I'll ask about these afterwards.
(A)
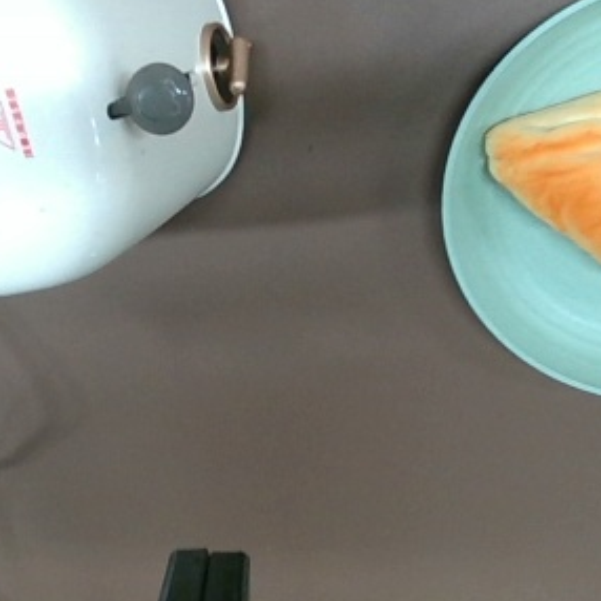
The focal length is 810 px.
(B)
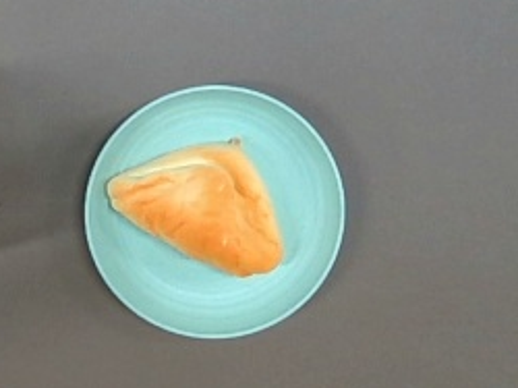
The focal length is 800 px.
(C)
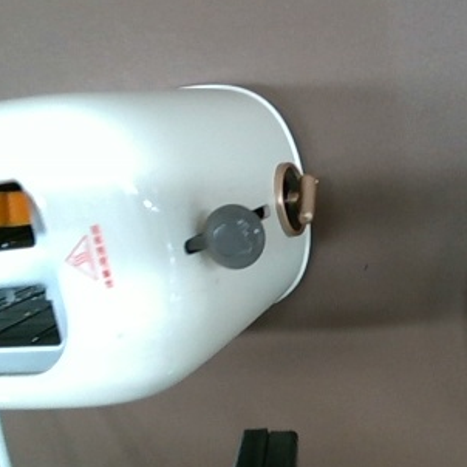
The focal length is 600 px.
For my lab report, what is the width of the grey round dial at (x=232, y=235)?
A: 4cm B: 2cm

B: 2cm

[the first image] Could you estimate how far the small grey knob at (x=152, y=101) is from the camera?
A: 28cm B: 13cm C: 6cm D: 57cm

A: 28cm

